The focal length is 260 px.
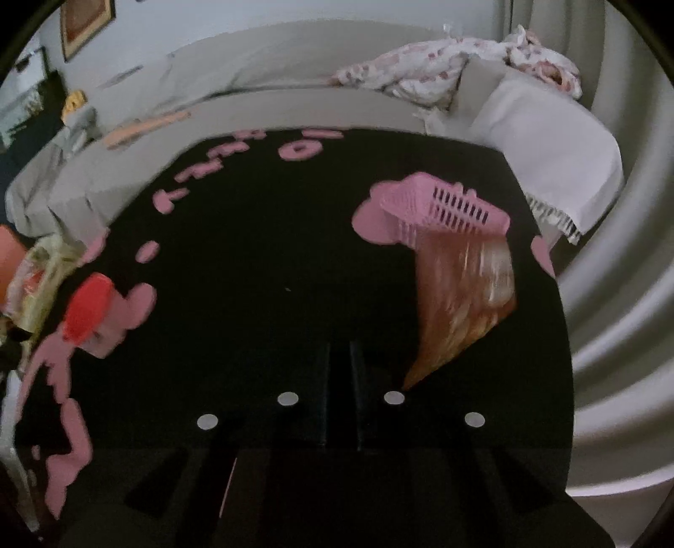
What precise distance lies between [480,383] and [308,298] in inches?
4.57

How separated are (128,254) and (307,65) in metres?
0.867

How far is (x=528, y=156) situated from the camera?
301 mm

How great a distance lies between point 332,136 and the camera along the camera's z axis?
32.3 centimetres

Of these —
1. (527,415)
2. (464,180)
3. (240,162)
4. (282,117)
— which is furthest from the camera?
(282,117)

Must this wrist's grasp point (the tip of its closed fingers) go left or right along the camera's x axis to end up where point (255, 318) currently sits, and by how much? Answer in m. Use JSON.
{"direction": "left", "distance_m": 0.053}

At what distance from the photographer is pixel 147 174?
0.455 m

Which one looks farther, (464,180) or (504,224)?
(464,180)

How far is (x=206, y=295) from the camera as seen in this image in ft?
0.570

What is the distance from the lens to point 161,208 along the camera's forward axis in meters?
0.260

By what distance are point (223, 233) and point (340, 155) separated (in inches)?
6.49

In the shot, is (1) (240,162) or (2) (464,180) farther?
(1) (240,162)

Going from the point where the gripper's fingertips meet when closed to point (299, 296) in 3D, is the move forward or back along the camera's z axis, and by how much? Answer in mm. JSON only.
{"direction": "forward", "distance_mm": 38}

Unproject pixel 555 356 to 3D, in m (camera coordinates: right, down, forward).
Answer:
(0.143, 0.048, 0.121)

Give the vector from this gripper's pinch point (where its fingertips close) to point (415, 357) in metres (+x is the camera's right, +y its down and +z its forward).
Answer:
(0.042, 0.004, 0.007)

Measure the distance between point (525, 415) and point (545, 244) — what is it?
0.154 meters

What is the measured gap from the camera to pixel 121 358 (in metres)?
0.144

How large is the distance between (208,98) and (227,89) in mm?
84

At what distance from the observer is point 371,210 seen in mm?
214

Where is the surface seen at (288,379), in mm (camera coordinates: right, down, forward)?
(-27, 52, 134)

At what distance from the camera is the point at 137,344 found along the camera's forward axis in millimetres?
151

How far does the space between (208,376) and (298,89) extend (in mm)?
855

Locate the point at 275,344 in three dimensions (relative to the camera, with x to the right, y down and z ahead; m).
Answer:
(-0.037, 0.036, 0.148)

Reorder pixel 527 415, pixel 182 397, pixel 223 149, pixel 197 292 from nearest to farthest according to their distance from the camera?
1. pixel 527 415
2. pixel 182 397
3. pixel 197 292
4. pixel 223 149

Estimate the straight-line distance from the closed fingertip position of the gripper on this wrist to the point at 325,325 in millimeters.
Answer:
28

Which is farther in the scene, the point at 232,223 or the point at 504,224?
the point at 232,223

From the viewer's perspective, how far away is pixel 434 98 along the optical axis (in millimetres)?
530
